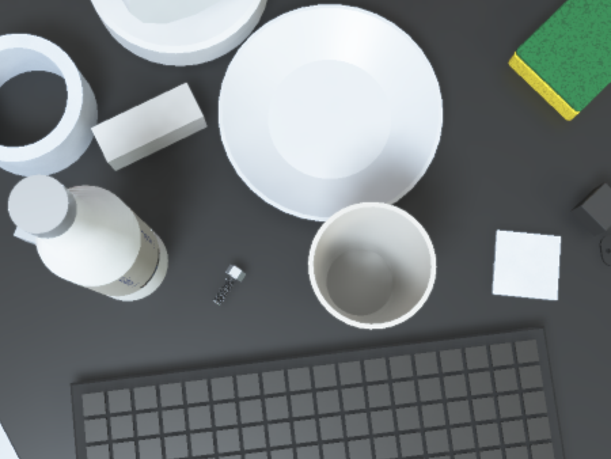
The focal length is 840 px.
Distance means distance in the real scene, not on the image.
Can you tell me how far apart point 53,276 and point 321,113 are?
243mm

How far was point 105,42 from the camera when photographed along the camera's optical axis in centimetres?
68.0

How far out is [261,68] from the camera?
665 millimetres

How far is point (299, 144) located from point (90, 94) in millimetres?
165

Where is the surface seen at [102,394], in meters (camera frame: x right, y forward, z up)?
(-0.149, 0.618, -0.121)

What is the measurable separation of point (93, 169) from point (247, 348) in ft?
0.610

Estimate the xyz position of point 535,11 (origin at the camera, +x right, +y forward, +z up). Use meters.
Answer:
(0.187, 0.688, 0.177)

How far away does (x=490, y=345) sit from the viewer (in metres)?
0.627

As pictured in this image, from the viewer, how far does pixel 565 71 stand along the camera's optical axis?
650 millimetres

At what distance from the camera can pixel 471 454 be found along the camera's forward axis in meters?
0.613

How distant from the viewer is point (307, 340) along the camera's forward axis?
2.109ft

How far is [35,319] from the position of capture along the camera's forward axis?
0.643m

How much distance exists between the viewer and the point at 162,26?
0.646 meters
